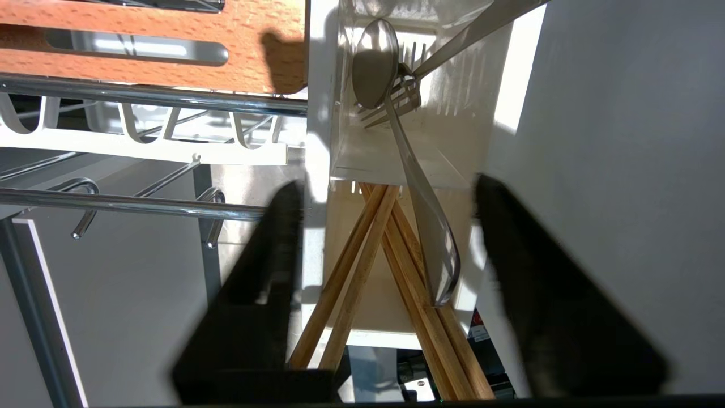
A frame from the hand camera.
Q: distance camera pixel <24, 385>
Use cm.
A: Approximately 33.7cm.
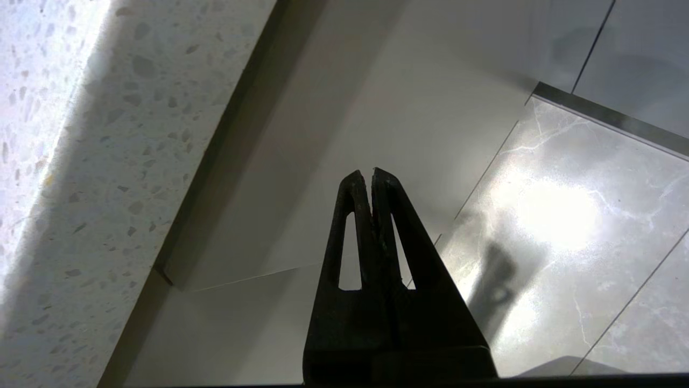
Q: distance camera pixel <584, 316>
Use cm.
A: Approximately 70.5cm.
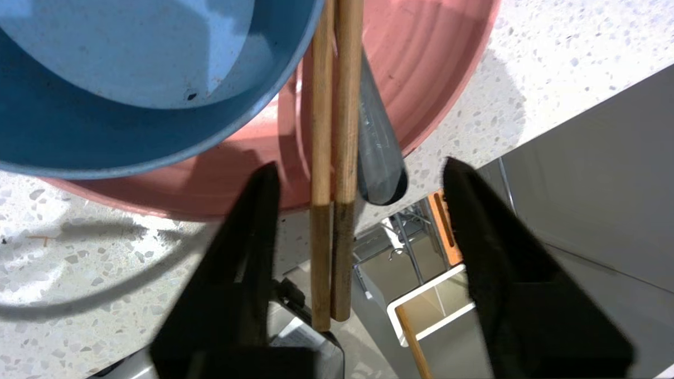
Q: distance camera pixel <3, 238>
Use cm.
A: Approximately 13.4cm.
